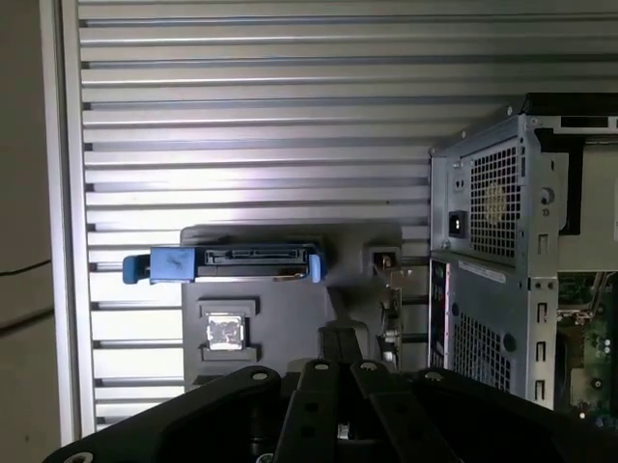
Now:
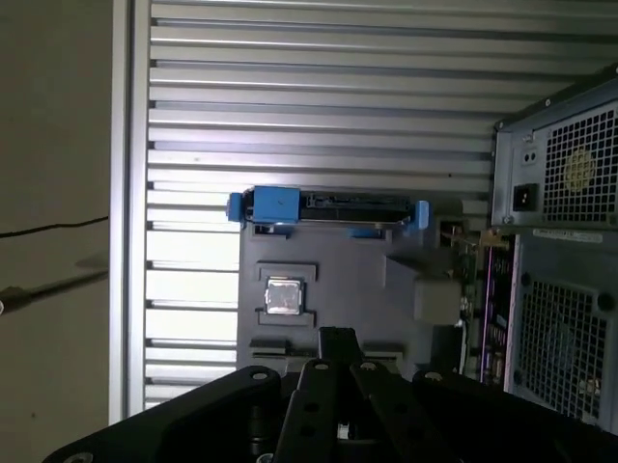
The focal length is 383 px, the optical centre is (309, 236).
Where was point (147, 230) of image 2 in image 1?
[90, 271]
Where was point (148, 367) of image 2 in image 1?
[98, 406]
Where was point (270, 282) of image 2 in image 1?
[211, 319]
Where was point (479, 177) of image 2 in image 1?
[418, 202]
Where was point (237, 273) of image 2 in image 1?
[180, 310]
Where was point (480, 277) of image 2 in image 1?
[422, 302]
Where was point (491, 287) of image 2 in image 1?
[432, 313]
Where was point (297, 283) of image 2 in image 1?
[238, 318]
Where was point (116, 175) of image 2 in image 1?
[55, 219]
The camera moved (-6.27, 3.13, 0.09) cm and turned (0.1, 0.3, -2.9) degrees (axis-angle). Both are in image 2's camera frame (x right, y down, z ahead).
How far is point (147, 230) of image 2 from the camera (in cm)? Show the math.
Same point in image 1: (90, 271)
Lens distortion: small
Corrected for the turn = (90, 271) rotated by (-0.1, -0.3, 2.9) degrees = (86, 261)
Parallax in x = 86 − 147 = -61 px
Pixels from centre = 86 − 309 = -223 px
Depth = (focal length × move right − pixels from centre × move ahead) / parallax = (383 × (-6.27) − (-223) × 0.09) / (-61) = (-2401.41 − (-20.07)) / (-61) = -2381.34 / (-61) = 39.0 cm
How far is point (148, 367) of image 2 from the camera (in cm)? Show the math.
Same point in image 1: (98, 406)
Lens distortion: small
Corrected for the turn = (98, 406) rotated by (-0.1, -0.3, 2.9) degrees = (87, 396)
Parallax in x = 87 − 148 = -61 px
Pixels from centre = 87 − 309 = -222 px
Depth = (focal length × move right − pixels from centre × move ahead) / parallax = (383 × (-6.27) − (-222) × 0.09) / (-61) = (-2401.41 − (-19.98)) / (-61) = -2381.43 / (-61) = 39.0 cm
